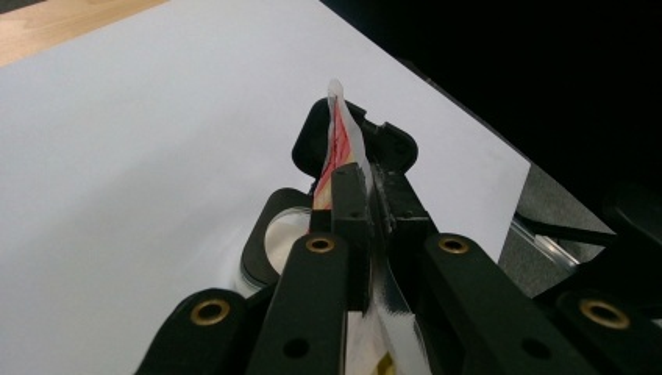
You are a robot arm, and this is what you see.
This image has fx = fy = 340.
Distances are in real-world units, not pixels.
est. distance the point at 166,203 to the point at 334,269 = 27 centimetres
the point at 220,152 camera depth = 34 centimetres
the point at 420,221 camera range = 8 centimetres
